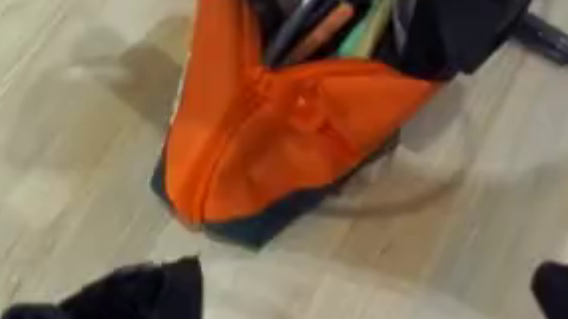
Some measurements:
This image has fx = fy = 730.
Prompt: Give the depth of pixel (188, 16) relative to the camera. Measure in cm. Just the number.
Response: 47.6

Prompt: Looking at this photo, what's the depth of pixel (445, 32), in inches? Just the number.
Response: 13.0

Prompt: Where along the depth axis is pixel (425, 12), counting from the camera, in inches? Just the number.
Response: 13.7

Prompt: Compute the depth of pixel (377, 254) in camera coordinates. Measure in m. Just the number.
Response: 0.410

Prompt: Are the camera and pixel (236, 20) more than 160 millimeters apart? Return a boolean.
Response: True

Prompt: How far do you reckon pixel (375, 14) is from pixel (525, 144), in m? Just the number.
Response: 0.115

